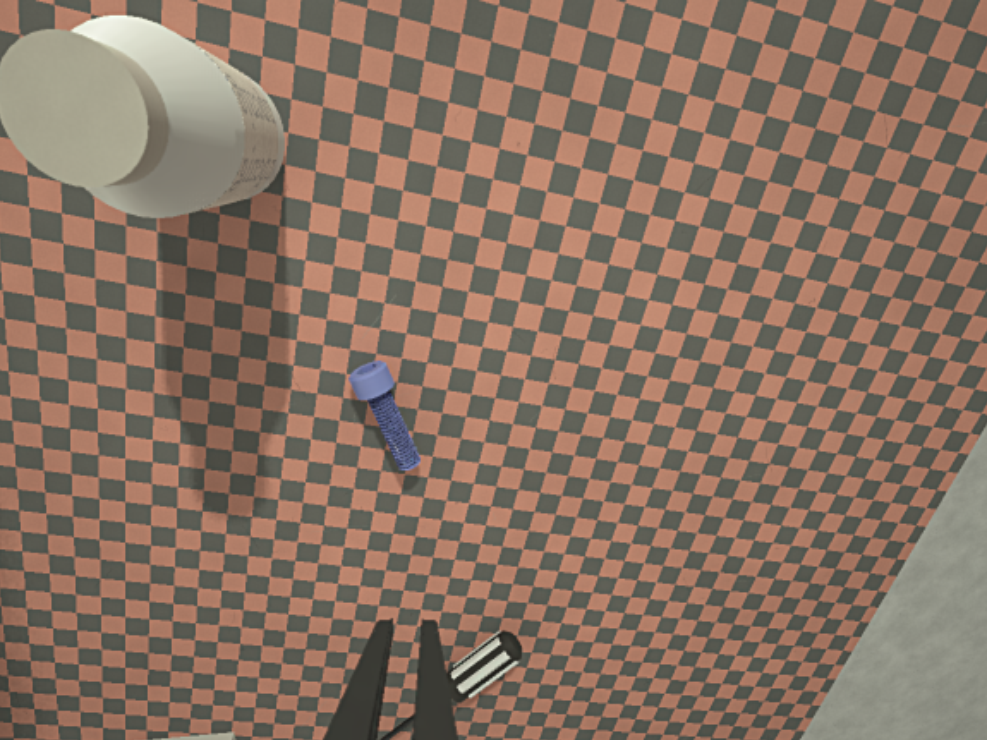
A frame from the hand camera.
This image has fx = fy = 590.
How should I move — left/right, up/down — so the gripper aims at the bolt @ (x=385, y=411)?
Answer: left 0.7in; up 1.0in
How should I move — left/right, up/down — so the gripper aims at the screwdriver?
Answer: right 1.0in; down 5.2in
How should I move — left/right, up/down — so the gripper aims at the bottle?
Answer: left 2.2in; up 4.8in
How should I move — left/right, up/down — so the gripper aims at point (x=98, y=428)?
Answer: left 6.0in; up 0.7in
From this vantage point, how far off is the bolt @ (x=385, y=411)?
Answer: 10.7in
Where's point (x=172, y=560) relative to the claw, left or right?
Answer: left
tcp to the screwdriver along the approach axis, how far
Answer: 6.1in
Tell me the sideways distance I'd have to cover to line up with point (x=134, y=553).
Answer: left 6.0in
